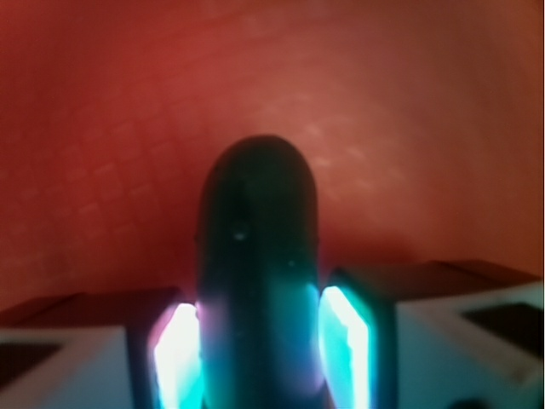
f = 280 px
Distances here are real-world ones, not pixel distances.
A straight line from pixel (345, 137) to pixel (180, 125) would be 0.05 m long.
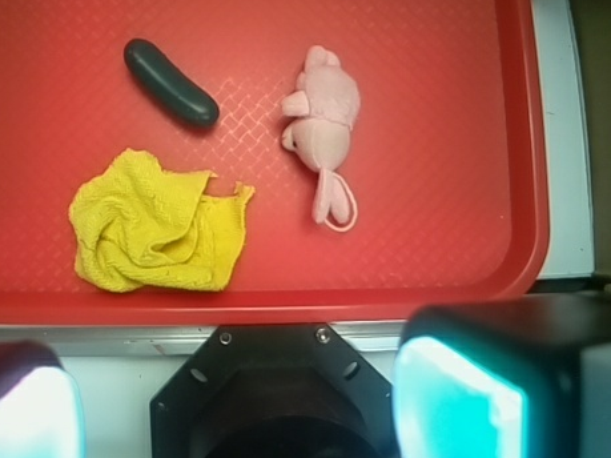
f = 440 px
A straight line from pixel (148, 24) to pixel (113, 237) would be 0.14 m long.
